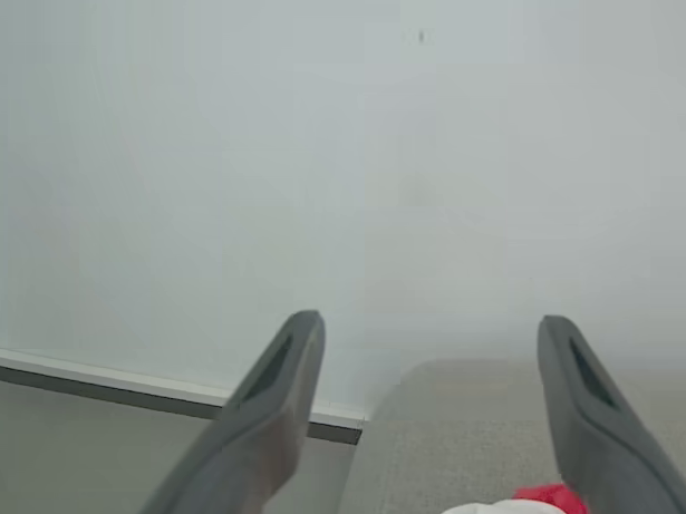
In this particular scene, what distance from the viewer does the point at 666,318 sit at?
572mm

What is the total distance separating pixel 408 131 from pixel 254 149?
165 millimetres

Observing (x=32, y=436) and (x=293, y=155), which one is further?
(x=32, y=436)

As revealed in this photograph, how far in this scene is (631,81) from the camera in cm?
45.5

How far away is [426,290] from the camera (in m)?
0.640

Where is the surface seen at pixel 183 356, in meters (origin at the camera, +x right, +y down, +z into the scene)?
(-0.223, 0.142, 0.807)

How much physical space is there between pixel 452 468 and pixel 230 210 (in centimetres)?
38.3

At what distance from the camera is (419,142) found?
541 mm

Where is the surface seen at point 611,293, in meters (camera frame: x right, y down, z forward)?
(0.302, 0.040, 0.574)

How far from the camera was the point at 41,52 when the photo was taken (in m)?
0.597

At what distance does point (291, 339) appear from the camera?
102mm

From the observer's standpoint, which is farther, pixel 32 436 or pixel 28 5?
pixel 32 436

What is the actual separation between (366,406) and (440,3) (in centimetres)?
53.5

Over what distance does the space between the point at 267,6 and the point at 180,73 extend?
11.6 cm

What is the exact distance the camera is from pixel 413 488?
16.10 inches

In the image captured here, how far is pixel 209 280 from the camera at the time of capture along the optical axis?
71.3cm

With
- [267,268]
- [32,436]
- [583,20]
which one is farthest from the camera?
[32,436]

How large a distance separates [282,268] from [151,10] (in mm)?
291

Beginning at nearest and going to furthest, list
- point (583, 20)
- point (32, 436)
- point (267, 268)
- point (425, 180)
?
point (583, 20)
point (425, 180)
point (267, 268)
point (32, 436)

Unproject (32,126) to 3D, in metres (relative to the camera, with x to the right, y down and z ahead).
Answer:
(-0.329, -0.139, 0.648)

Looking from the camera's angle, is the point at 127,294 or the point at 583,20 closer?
the point at 583,20

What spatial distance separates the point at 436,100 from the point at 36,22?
39.2cm

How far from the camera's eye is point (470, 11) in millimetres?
466
